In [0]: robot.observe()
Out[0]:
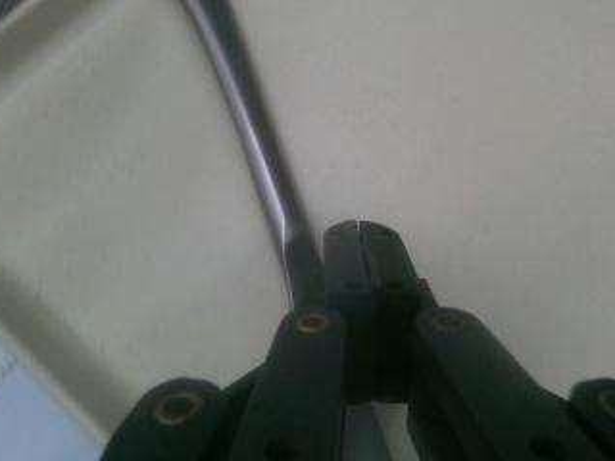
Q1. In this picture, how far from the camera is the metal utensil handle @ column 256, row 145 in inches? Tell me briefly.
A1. Roughly 4.9 inches from the viewpoint.

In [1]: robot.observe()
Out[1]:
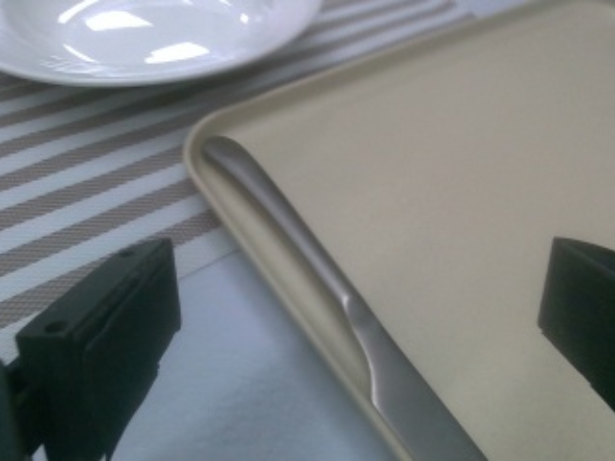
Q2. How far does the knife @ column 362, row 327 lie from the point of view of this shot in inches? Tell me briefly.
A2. Roughly 6.2 inches from the viewpoint.

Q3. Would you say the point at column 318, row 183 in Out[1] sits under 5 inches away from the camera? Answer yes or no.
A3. No.

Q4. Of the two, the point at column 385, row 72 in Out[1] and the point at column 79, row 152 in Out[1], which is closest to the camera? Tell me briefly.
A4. The point at column 79, row 152 in Out[1] is the nearer one.

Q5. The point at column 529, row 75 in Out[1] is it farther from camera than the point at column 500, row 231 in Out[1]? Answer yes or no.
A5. Yes.

